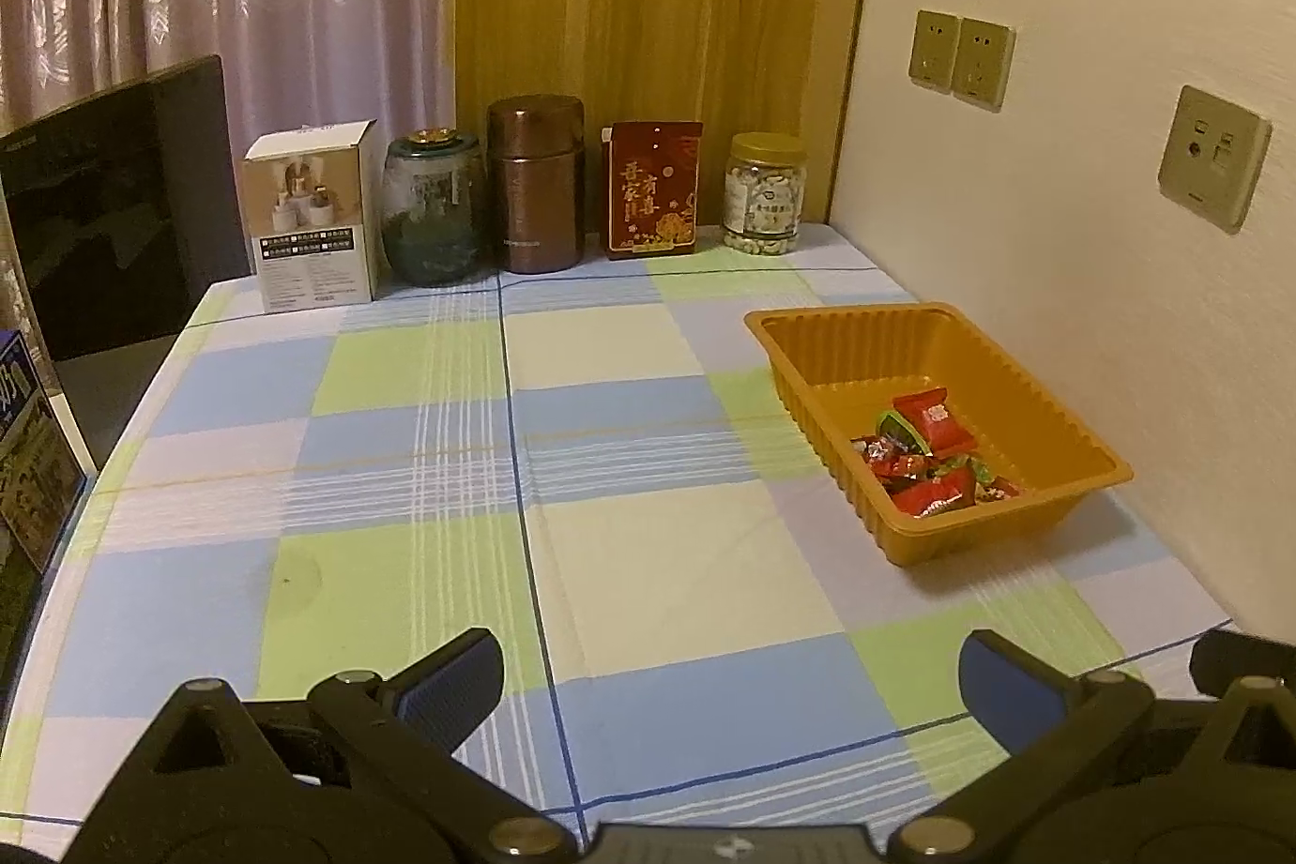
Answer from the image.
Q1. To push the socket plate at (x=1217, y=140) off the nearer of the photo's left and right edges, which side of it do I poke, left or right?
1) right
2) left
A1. 2)

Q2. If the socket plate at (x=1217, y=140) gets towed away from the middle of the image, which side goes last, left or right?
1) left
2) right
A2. 1)

